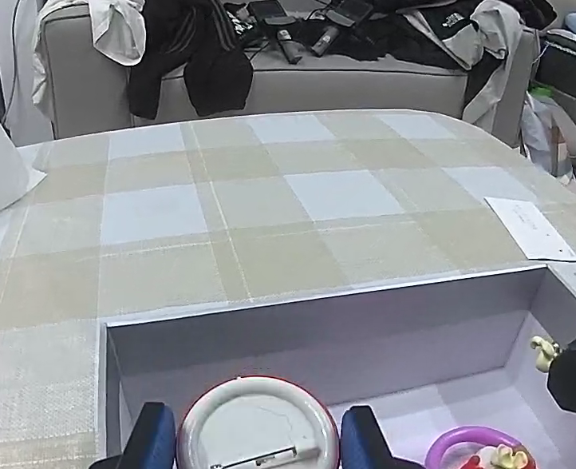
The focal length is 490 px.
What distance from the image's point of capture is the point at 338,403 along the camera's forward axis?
0.202 metres

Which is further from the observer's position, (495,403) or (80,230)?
(80,230)

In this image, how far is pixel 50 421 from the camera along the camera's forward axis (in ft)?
0.605

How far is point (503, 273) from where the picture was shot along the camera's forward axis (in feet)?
0.613

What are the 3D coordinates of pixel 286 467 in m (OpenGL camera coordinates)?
(0.000, -0.057, -0.112)

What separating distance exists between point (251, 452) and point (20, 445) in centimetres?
12.3

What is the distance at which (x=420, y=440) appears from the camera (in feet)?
0.616

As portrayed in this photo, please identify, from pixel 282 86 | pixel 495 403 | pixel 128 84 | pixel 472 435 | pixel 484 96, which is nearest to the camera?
pixel 472 435

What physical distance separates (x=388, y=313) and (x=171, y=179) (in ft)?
0.836

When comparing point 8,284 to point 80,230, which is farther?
point 80,230

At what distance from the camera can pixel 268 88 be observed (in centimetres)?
112.1

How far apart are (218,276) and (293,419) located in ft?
0.544

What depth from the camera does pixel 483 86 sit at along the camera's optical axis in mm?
1287

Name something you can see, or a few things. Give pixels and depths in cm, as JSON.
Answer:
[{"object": "white paper slip", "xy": [530, 228], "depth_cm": 35.3}, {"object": "grey open box", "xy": [318, 338], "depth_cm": 17.7}]

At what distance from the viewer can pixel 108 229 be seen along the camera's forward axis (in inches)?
12.59

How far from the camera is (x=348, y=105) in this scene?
120.6 centimetres

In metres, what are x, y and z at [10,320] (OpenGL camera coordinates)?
(-0.152, -0.044, -0.236)

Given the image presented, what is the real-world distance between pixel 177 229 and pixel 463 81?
3.970 feet
